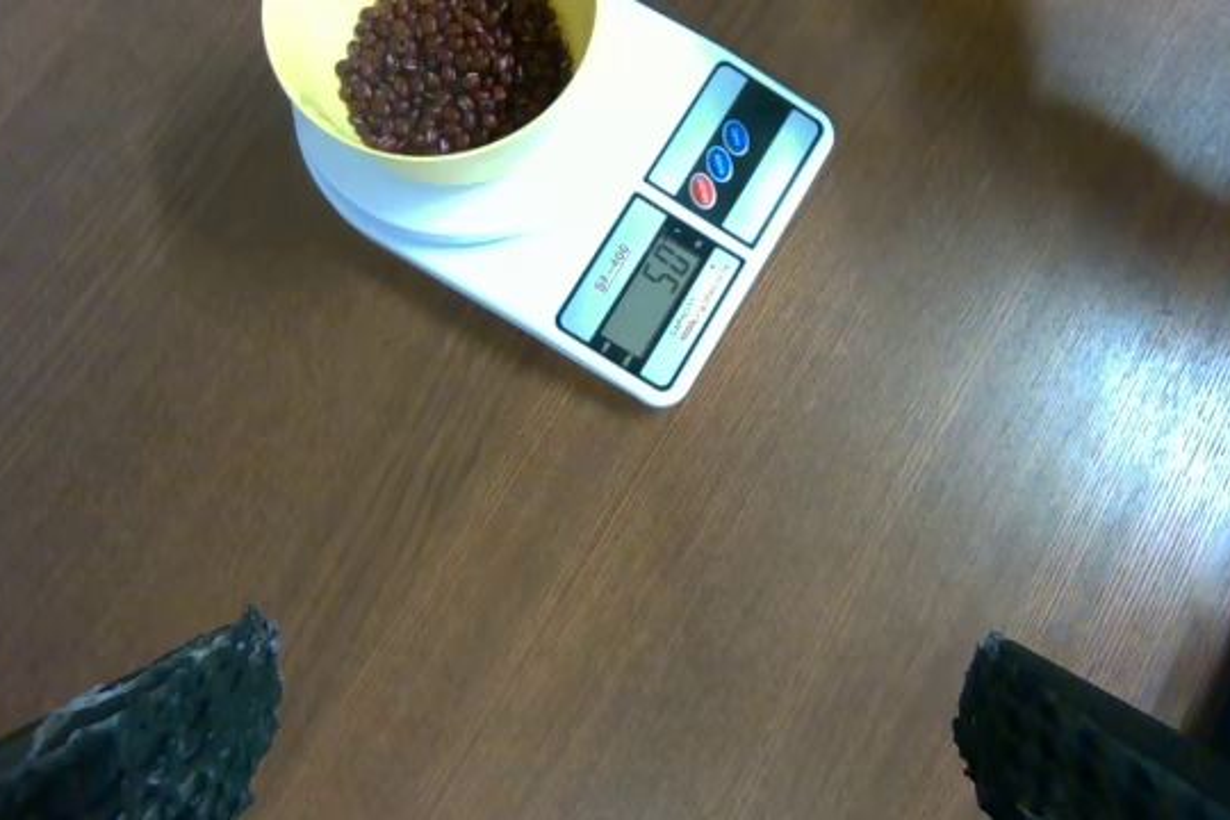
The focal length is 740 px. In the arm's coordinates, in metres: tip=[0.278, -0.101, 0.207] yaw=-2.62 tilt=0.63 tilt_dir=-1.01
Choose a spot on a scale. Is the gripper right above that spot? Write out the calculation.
Scale: at (654, 251)
Where the gripper would land: (640, 583)
Gap right in the image ≈ 0.004 m
Gap up in the image ≈ 0.138 m
Image right, in the arm's axes = (cos(yaw), sin(yaw)) = (cos(-2.62), sin(-2.62)) = (-0.867, -0.498)
Image up, in the arm's axes = (-sin(yaw), cos(yaw)) = (0.498, -0.867)
Move = gap right × image right + gap up × image up = 0.004 × (-0.867, -0.498) + 0.138 × (0.498, -0.867) = (0.065, -0.122) m
New position = tip + move = (0.278, -0.101) + (0.065, -0.122) = (0.343, -0.223) m
Distance to move = √(0.065² + (-0.122)²) = 0.138 m
Lined up (within 0.02 m)? 0.138 ≥ 0.02, so no
